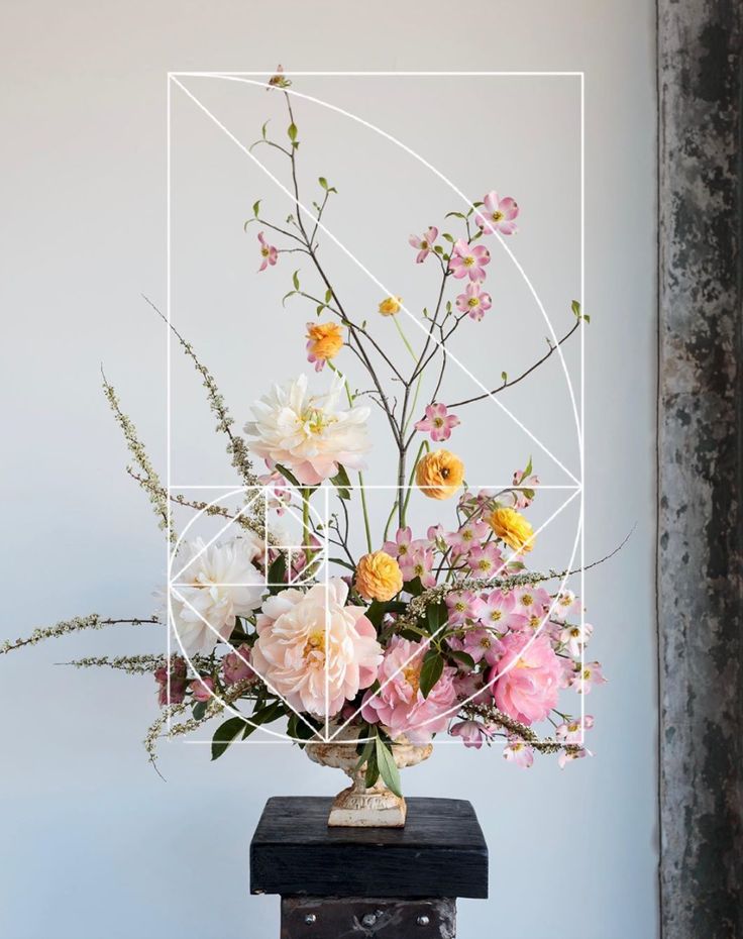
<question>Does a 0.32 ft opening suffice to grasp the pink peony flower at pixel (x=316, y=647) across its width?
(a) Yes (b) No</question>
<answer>(b)</answer>
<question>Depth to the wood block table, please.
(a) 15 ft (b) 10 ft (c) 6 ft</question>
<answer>(c)</answer>
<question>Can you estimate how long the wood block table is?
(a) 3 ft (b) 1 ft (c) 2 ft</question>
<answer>(b)</answer>
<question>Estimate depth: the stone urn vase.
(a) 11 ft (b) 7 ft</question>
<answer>(b)</answer>
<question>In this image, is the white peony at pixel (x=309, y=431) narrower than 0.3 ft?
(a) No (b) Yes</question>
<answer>(a)</answer>
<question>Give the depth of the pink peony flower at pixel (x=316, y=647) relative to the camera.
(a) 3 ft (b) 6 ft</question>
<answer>(b)</answer>
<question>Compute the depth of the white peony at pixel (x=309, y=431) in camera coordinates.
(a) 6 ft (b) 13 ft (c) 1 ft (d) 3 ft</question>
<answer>(a)</answer>
